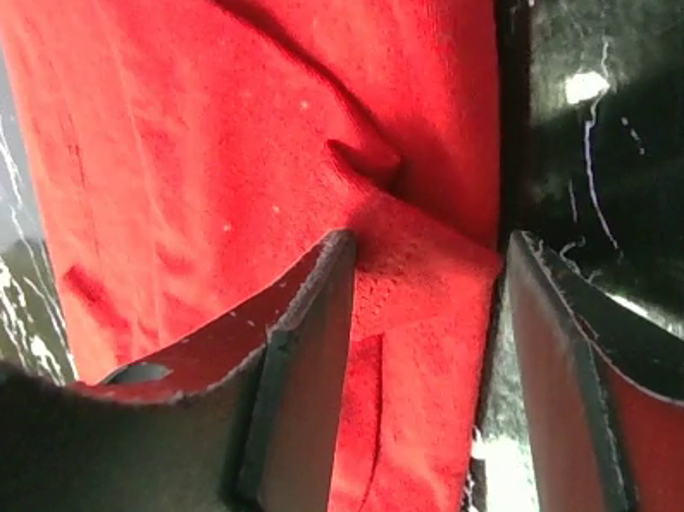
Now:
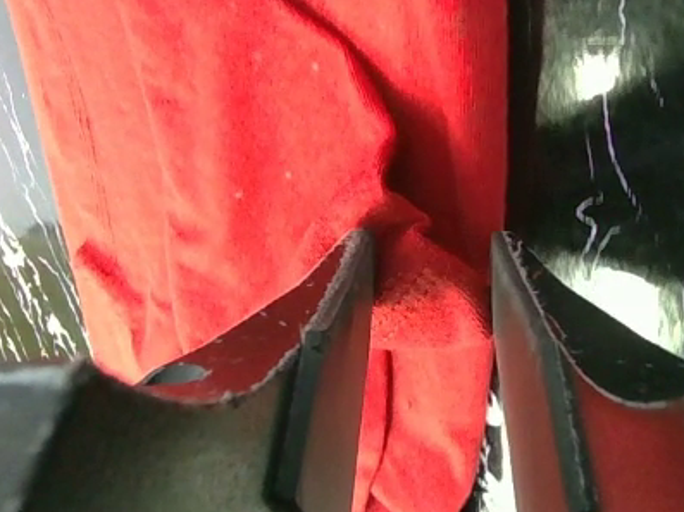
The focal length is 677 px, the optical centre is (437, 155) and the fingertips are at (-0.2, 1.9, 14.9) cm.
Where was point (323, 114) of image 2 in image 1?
[311, 152]
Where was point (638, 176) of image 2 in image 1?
[619, 222]
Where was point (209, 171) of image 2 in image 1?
[197, 204]
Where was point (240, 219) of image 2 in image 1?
[228, 252]
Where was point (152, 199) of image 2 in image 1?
[140, 227]
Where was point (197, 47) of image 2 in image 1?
[187, 83]
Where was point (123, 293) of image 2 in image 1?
[109, 319]
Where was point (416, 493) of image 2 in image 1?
out of view
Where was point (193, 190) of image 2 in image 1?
[182, 222]
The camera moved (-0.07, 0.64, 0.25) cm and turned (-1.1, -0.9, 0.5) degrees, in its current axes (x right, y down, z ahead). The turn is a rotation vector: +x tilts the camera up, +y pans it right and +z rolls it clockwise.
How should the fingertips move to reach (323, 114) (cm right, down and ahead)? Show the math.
In image 1: (311, 152)
Lens distortion: small
With the camera's turn undone = (311, 152) rotated by (1.1, 0.9, -0.5) degrees = (322, 140)
Disparity in y = 140 - 114 = 26 px
Pixels from centre = 140 - 155 = -15 px
Depth = (focal length * move down - pixels from centre * move ahead) / disparity = (677 * 0.64 - (-15) * 0.25) / 26 = (433.28 - (-3.75)) / 26 = 437.03 / 26 = 16.8 cm
Right of the camera = (x - centre x) * depth / focal length = (323 - 437) * 16.8 / 677 = -2.8 cm
Down from the camera = (y - centre y) * depth / focal length = (114 - 155) * 16.8 / 677 = -1.0 cm
Offset = (right, down, depth) - fingertips = (-2.8, -1.0, 16.8) - (-0.2, 1.9, 14.9) = (-2.6, -2.9, 1.9) cm
Is that point where the fingertips would close? no
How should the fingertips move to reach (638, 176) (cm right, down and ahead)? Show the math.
In image 1: (619, 222)
Lens distortion: small
With the camera's turn undone = (619, 222) rotated by (1.1, 0.9, -0.5) degrees = (631, 208)
Disparity in y = 208 - 176 = 32 px
Pixels from centre = 208 - 155 = 53 px
Depth = (focal length * move down - pixels from centre * move ahead) / disparity = (677 * 0.64 - 53 * 0.25) / 32 = (433.28 - 13.25) / 32 = 420.03 / 32 = 13.1 cm
Right of the camera = (x - centre x) * depth / focal length = (638 - 437) * 13.1 / 677 = 3.9 cm
Down from the camera = (y - centre y) * depth / focal length = (176 - 155) * 13.1 / 677 = 0.4 cm
Offset = (right, down, depth) - fingertips = (3.9, 0.4, 13.1) - (-0.2, 1.9, 14.9) = (4.1, -1.5, -1.8) cm
Is that point where the fingertips would close? no
